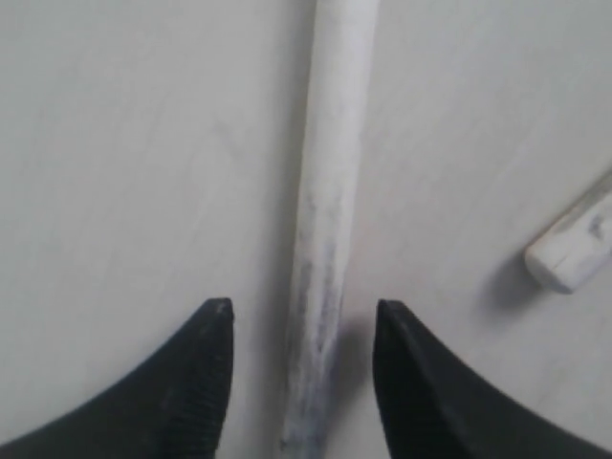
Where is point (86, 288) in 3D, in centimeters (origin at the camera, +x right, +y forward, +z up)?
(-6.1, 13.2, -2.2)

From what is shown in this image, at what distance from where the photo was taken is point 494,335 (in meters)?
0.13

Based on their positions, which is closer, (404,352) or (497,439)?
(497,439)

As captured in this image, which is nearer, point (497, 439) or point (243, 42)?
point (497, 439)

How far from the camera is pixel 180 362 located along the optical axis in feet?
0.28

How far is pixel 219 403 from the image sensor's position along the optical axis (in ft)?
0.34

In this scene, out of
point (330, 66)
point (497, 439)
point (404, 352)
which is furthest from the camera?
point (330, 66)

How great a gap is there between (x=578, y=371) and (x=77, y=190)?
0.15 metres

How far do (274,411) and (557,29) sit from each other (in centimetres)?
12.8

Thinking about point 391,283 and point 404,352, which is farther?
point 391,283

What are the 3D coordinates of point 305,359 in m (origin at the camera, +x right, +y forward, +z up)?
(0.000, 0.124, -0.040)

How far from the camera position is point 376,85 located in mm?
121

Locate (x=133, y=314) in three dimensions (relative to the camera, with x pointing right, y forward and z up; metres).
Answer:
(-0.048, 0.133, -0.030)

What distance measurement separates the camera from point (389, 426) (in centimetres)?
10.2

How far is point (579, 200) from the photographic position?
4.94 inches

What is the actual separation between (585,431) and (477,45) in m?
0.12

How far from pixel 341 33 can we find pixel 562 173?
68 mm

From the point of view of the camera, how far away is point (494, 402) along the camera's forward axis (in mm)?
75

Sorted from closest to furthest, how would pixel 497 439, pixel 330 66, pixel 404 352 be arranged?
pixel 497 439
pixel 404 352
pixel 330 66

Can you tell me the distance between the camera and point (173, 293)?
0.434 feet

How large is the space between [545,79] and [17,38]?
134mm

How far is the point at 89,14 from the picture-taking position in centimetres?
11.9

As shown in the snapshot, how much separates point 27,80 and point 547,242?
139 mm
